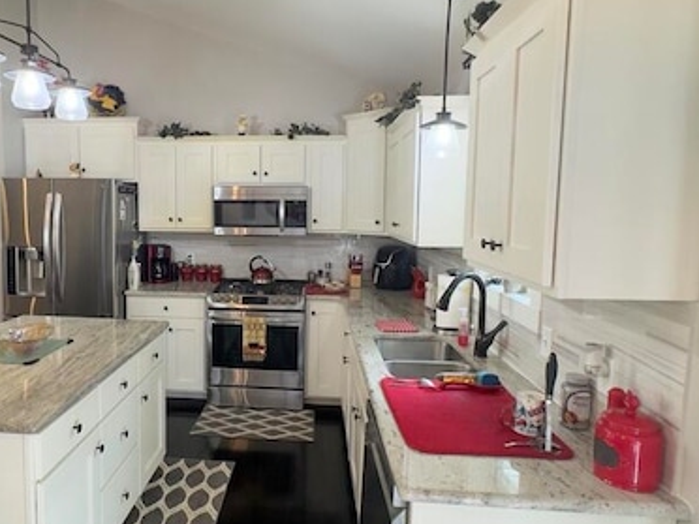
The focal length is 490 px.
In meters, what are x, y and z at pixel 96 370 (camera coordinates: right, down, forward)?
(-1.05, 0.45, 1.88)

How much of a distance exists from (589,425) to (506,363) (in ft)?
2.05

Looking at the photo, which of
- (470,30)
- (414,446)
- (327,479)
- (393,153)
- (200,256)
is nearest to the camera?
(414,446)

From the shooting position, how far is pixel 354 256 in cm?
439

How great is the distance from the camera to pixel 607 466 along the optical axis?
1417mm

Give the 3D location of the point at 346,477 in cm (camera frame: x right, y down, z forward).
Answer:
(-5, 127, 298)

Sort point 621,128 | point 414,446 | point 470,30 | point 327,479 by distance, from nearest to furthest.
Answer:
point 621,128
point 414,446
point 470,30
point 327,479

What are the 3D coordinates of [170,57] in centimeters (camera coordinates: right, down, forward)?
(-163, -184, 413)

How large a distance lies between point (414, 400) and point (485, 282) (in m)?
0.99

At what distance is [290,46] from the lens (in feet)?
13.0

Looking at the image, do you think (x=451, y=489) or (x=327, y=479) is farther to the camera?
(x=327, y=479)

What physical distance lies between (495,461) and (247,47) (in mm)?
3861

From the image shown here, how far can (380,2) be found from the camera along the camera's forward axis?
263 cm

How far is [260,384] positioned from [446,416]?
89.7 inches

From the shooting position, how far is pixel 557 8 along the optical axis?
1278mm

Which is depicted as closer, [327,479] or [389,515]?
[389,515]

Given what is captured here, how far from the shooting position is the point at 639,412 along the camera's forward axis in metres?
1.51

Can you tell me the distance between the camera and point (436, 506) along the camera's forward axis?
1315 millimetres

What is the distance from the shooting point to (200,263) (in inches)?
171

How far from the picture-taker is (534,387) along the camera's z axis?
2117 mm

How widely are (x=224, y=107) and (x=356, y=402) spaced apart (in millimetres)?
2895

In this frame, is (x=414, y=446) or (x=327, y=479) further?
(x=327, y=479)

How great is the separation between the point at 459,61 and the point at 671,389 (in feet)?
7.47
